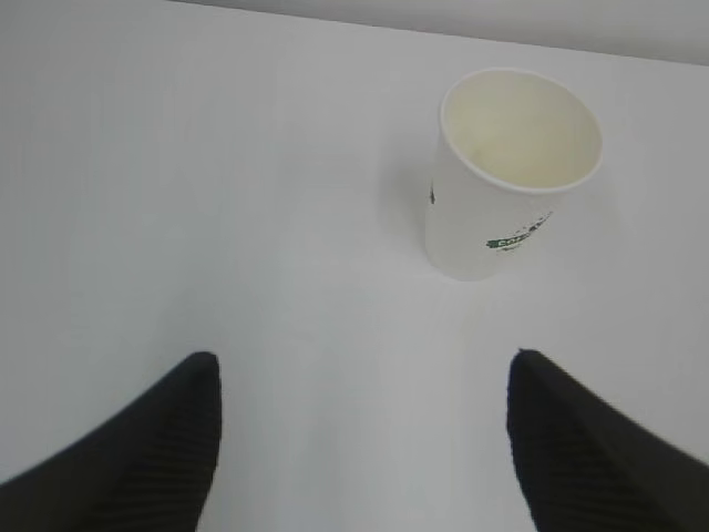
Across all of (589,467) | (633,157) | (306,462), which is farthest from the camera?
(633,157)

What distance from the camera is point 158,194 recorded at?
0.379 meters

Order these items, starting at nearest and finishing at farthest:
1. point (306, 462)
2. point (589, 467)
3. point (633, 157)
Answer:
point (589, 467) < point (306, 462) < point (633, 157)

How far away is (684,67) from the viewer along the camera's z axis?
50.8cm

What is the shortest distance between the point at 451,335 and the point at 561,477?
0.823ft

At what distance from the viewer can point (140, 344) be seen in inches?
12.61

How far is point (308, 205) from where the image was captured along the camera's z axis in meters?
0.385

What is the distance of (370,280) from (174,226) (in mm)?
136

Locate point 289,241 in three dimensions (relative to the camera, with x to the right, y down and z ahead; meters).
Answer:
(-0.044, -0.005, 0.368)

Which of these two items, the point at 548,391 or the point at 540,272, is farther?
the point at 540,272

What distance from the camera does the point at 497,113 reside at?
32.5 cm

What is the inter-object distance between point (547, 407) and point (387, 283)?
0.856ft

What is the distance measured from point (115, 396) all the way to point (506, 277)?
0.824 ft

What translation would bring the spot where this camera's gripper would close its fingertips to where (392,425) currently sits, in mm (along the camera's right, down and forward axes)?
(19, 68, 188)

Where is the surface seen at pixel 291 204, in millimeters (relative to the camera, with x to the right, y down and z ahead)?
(-44, -31, 385)

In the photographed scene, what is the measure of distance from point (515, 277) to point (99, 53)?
37.3 centimetres

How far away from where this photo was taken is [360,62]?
473 mm

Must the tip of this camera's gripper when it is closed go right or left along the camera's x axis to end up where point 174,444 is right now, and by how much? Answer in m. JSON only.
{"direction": "left", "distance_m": 0.033}

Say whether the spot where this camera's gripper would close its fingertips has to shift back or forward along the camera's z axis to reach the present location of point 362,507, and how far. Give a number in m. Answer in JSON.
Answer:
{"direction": "forward", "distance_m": 0.164}

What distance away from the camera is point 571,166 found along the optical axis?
0.965ft

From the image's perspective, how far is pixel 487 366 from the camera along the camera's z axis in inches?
13.10

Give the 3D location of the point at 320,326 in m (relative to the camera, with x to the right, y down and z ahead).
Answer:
(-0.021, 0.049, 0.337)

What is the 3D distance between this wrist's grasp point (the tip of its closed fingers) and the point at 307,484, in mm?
193

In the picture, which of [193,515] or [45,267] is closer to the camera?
[193,515]

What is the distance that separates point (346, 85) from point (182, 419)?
39.6 cm

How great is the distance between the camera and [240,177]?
15.48 inches

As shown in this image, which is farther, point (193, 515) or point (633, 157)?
point (633, 157)
